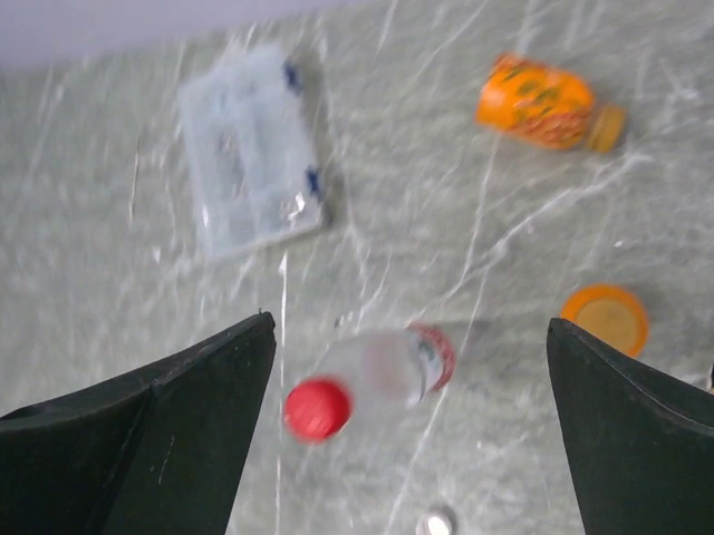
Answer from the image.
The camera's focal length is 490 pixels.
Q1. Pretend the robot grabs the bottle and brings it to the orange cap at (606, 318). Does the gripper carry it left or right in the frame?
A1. right

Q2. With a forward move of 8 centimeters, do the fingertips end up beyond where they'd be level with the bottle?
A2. yes

